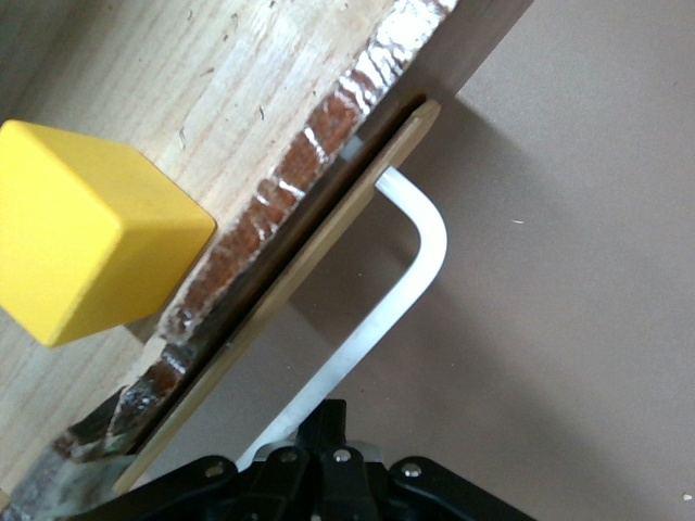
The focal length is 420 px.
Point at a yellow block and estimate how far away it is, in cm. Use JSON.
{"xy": [102, 236], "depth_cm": 10.1}
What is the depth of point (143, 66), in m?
0.15
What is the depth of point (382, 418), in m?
0.28
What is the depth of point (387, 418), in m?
0.28
